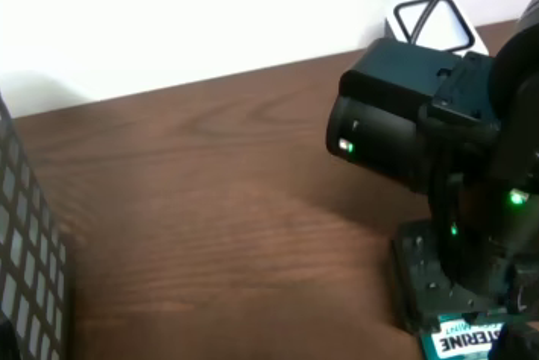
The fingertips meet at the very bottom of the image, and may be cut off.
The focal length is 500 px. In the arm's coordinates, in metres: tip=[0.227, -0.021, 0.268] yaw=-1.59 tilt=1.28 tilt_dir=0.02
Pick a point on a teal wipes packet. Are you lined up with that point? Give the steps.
Teal wipes packet: at (456, 348)
Going straight down, the gripper lands: below the picture
Gap right in the picture: about 0.109 m
Gap up in the picture: about 0.112 m
Picture right, in the arm's axes = (cos(yaw), sin(yaw)) = (cos(-1.59), sin(-1.59)) = (-0.019, -1.000)
Picture up, in the arm's axes = (-sin(yaw), cos(yaw)) = (1.000, -0.019)
Move = gap right * picture right + gap up * picture up = 0.109 * (-0.019, -1.000) + 0.112 * (1.000, -0.019) = (0.110, -0.111) m
New position = tip + move = (0.227, -0.021) + (0.110, -0.111) = (0.337, -0.132) m
Distance to move = sqrt(0.110^2 + (-0.111)^2) = 0.156 m
Lined up (within 0.02 m)? 0.156 >= 0.02, so no
